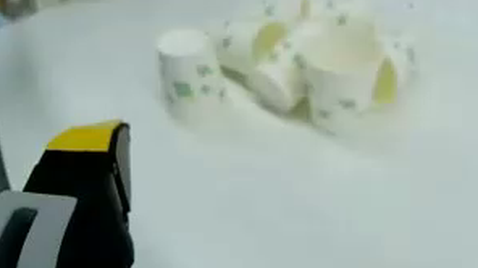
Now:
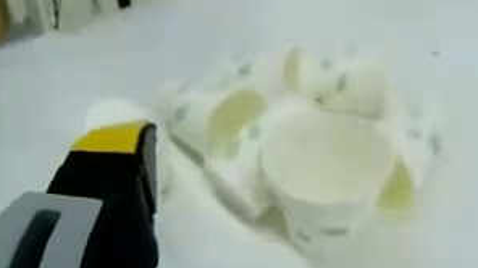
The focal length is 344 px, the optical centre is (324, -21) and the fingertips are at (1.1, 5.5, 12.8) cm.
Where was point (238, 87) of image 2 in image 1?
[269, 20]
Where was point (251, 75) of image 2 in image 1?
[273, 14]
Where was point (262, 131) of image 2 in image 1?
[292, 44]
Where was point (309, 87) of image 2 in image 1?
[320, 19]
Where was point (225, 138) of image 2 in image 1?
[266, 51]
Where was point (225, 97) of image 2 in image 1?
[260, 27]
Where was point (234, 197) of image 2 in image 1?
[276, 94]
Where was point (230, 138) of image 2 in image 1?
[269, 51]
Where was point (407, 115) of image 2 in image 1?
[391, 36]
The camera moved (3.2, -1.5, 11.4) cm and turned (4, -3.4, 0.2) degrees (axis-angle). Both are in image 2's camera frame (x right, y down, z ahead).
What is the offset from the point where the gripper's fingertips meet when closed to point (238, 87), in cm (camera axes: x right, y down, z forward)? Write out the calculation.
In image 1: (269, 20)
Lens distortion: too large to triangulate
Depth by eye ≈ 26.4 cm
Right of the camera ≈ -7.0 cm
Down from the camera ≈ 8.9 cm
Offset = (right, down, depth) - fingertips = (-7.0, 8.9, 26.4) - (1.1, 5.5, 12.8) = (-8.1, 3.4, 13.6) cm
Between the fingers? no
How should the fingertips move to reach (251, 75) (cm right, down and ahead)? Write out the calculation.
In image 1: (273, 14)
Lens distortion: too large to triangulate
Depth by eye ≈ 29.4 cm
Right of the camera ≈ -6.5 cm
Down from the camera ≈ 8.6 cm
Offset = (right, down, depth) - fingertips = (-6.5, 8.6, 29.4) - (1.1, 5.5, 12.8) = (-7.6, 3.1, 16.6) cm
Between the fingers? no
